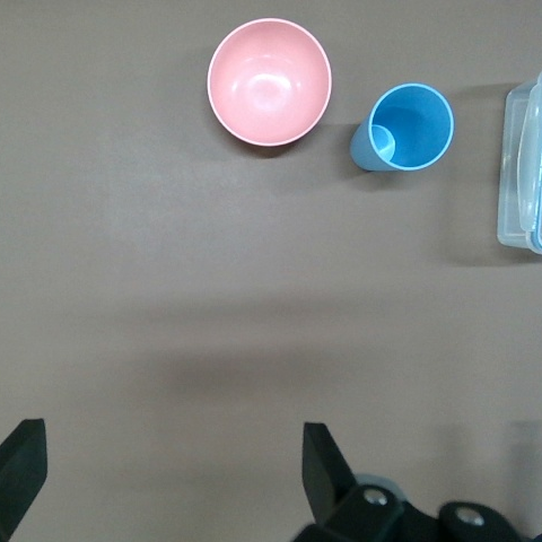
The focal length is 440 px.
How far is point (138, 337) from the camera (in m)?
0.557
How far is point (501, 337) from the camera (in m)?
0.548
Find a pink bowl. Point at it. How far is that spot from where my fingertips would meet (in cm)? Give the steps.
Where the fingertips would meet: at (178, 431), depth ≈ 16.4 cm
Pink bowl: at (268, 78), depth ≈ 51.1 cm
Forward = object depth − fingertip depth = 51.1 − 16.4 = 34.7 cm
Right of the fingertips ≈ 8.2 cm
Down from the fingertips ≈ -28.8 cm
Straight-line distance = √(forward² + right² + down²) = √(34.7² + 8.2² + (-28.8)²) = 45.8 cm
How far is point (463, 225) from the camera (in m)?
0.536
